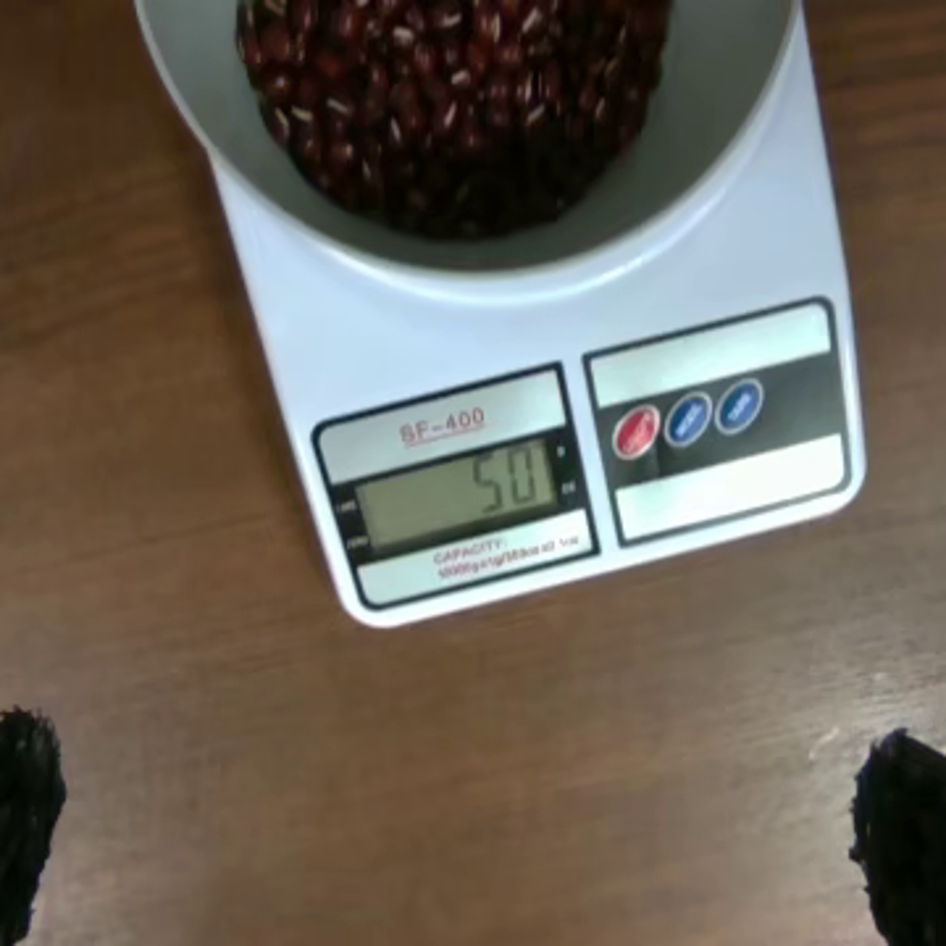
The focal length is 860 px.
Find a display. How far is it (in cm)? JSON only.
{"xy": [492, 484], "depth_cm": 23.1}
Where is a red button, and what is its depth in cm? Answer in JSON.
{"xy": [639, 424], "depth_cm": 23.0}
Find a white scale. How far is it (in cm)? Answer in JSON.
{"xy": [545, 442], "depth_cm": 22.9}
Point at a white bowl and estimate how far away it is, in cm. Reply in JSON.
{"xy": [663, 182], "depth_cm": 16.8}
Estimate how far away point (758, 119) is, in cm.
15.3
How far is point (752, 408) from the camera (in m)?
0.23
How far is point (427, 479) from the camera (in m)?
0.23
